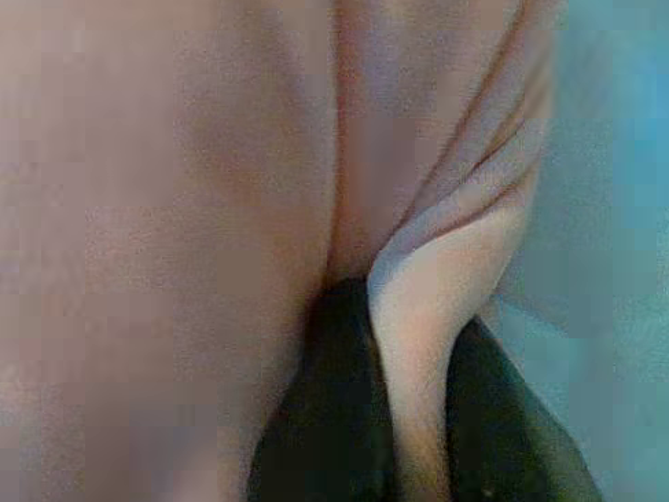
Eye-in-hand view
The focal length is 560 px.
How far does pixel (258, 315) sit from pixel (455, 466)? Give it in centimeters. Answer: 3.1 cm
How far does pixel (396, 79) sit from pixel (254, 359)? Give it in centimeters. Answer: 4.1 cm
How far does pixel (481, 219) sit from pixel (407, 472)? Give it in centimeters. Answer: 3.7 cm
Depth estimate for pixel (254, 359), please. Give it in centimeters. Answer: 7.3 cm
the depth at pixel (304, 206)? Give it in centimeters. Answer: 7.7 cm
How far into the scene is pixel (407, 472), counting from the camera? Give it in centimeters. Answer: 6.1 cm
